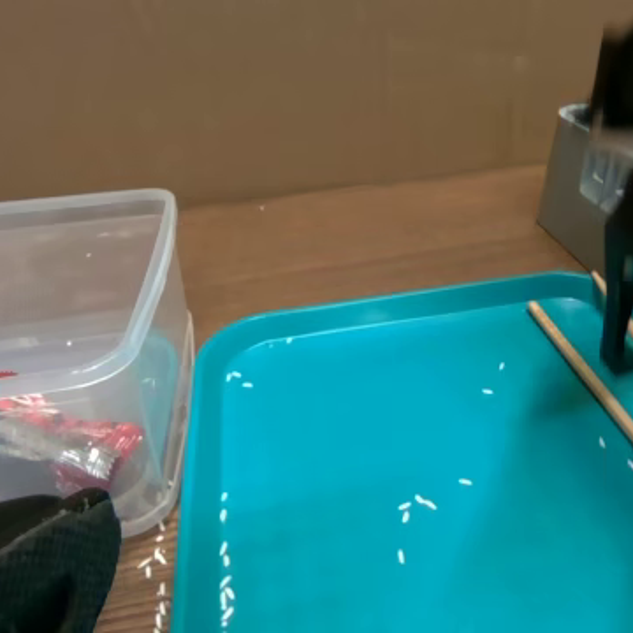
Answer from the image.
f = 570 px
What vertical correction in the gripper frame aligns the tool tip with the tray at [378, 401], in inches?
down: 4.8
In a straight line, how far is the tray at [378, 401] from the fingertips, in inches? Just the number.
9.7
